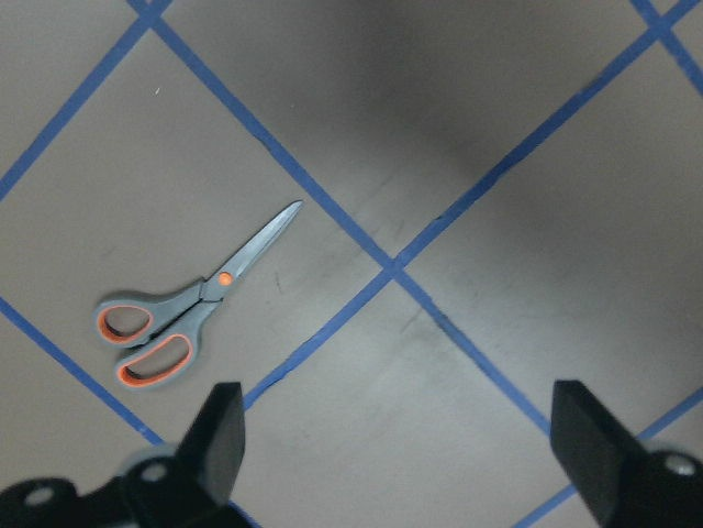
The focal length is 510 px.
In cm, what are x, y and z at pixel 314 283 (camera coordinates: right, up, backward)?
(-3.5, -1.6, -38.9)

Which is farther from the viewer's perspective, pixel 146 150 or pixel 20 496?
pixel 146 150

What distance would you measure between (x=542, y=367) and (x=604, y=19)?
0.829 feet

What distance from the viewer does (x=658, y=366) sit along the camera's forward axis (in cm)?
39.9

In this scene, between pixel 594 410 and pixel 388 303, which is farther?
pixel 388 303

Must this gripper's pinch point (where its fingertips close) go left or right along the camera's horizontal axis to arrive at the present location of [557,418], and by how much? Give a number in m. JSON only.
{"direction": "right", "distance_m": 0.042}

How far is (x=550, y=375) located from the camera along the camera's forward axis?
0.403 m

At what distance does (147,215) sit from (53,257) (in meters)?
0.082

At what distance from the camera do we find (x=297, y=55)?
1.151 ft

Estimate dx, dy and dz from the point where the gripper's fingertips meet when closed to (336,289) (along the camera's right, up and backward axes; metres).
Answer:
(-0.030, 0.018, -0.231)

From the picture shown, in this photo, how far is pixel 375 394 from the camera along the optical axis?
1.346 ft

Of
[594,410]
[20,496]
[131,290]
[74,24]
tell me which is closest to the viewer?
[20,496]

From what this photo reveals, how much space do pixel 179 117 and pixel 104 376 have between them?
0.701 feet

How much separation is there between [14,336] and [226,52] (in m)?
0.276

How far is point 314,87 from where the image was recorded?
0.356m

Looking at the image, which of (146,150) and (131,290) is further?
(131,290)

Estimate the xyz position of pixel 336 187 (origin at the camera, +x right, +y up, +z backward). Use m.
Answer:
(-0.017, 0.054, -0.372)

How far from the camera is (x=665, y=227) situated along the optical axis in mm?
373

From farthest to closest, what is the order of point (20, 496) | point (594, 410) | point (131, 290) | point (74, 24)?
point (131, 290), point (74, 24), point (594, 410), point (20, 496)

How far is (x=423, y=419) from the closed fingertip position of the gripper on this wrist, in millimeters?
273

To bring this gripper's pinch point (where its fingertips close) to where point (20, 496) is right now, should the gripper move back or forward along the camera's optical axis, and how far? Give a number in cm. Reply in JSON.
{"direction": "back", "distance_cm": 6.9}

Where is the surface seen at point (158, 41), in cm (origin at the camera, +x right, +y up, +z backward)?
(-13.8, 15.1, -35.0)

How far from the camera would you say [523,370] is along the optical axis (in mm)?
402

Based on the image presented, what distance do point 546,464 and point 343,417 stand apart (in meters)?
0.172

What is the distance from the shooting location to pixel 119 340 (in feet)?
1.293

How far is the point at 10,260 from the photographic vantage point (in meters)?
0.388

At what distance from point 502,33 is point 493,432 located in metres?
0.300
